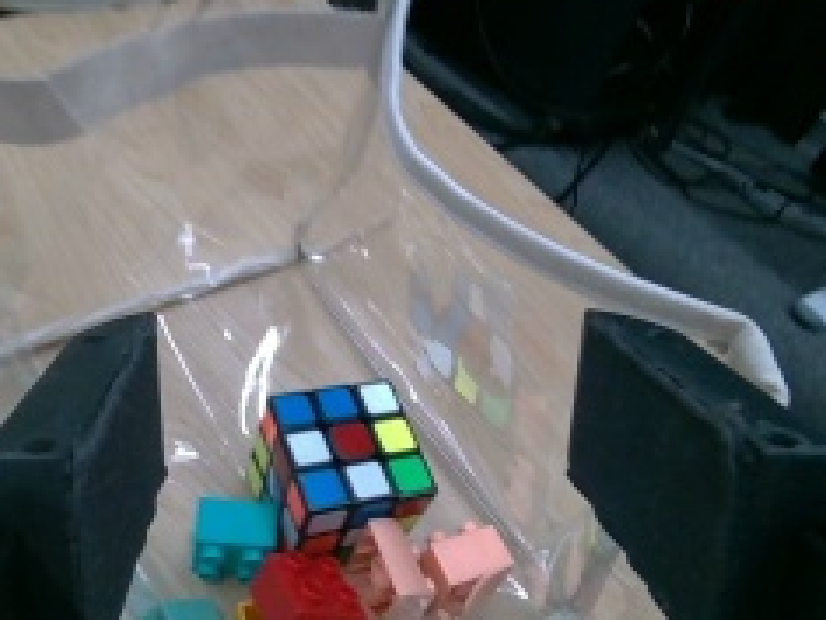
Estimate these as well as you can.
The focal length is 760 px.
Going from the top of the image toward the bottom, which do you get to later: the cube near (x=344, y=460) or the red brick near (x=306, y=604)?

the red brick

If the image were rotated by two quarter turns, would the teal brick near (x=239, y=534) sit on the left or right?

right

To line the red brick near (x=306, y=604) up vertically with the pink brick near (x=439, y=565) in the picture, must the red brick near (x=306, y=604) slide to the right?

yes

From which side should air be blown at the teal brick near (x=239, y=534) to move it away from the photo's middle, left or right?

right

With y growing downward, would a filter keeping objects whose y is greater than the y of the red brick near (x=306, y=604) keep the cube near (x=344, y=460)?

no

